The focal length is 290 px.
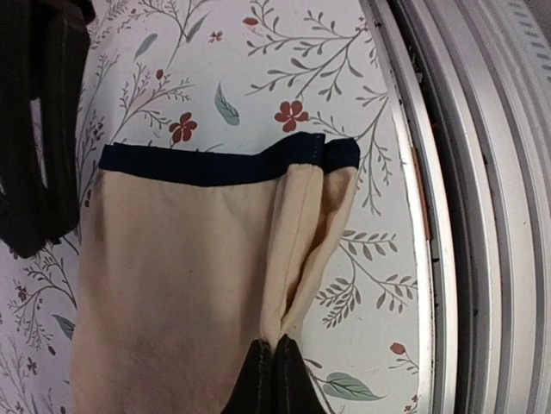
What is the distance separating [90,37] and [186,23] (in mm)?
96

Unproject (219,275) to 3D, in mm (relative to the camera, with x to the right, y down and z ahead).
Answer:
(-24, 33, 131)

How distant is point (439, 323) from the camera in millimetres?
141

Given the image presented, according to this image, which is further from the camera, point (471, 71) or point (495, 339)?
point (471, 71)

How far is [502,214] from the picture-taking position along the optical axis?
0.13 metres

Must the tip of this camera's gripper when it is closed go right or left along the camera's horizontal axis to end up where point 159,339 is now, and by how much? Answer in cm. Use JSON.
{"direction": "left", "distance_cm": 5.8}

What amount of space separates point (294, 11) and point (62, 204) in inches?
7.06

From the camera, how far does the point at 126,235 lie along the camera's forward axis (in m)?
0.14

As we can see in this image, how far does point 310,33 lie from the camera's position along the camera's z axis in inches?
6.50

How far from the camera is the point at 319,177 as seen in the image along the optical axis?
0.12 metres

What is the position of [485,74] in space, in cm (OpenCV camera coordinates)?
(14.0, -8.5, 14.7)

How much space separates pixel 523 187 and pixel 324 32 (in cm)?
15.8

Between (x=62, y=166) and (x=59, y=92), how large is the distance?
0.89 inches

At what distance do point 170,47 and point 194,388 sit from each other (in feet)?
0.69

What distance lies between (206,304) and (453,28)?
9.20 inches

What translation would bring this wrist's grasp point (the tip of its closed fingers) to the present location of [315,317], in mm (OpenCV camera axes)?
(21, 5, 43)

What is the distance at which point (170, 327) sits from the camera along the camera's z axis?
0.432ft

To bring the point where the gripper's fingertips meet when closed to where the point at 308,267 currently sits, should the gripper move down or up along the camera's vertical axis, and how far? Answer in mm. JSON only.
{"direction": "up", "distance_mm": 27}

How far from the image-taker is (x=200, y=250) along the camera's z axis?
0.447 feet

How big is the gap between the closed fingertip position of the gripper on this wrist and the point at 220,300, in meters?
0.04

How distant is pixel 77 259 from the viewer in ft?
0.51

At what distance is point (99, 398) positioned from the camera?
130mm

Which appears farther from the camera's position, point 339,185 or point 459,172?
point 459,172

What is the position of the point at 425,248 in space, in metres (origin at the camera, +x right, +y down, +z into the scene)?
(0.080, 0.024, 0.138)

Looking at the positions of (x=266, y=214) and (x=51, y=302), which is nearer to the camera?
(x=266, y=214)
